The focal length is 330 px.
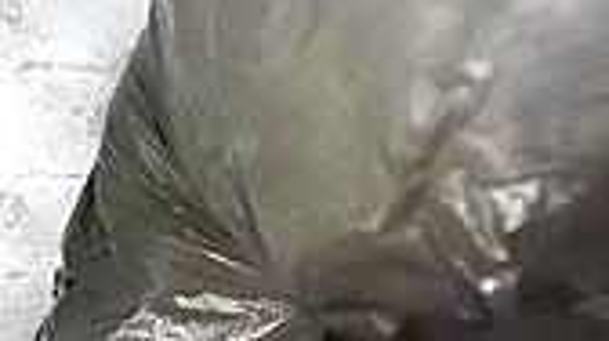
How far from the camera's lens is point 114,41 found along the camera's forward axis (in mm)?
237

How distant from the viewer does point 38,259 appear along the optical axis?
0.25 meters

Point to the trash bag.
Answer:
(299, 154)

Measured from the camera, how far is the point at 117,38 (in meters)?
0.24

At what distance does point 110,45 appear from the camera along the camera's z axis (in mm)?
236

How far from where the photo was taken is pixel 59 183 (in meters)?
0.24
